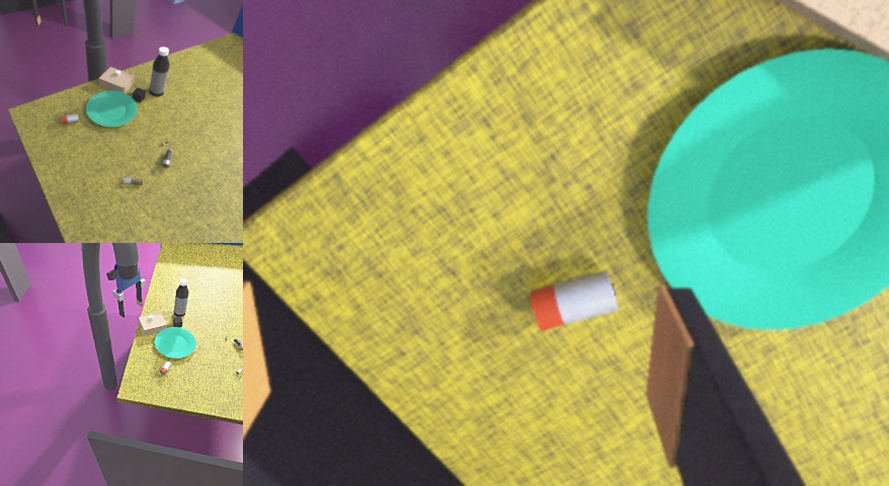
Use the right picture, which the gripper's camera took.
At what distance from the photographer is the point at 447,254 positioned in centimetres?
38.7

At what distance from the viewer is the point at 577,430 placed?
0.452 m

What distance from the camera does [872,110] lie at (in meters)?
0.362

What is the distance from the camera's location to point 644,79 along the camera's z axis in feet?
1.163

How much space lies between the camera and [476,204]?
375 mm

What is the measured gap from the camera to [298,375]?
0.689 m

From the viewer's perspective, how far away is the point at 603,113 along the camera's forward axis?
14.17 inches
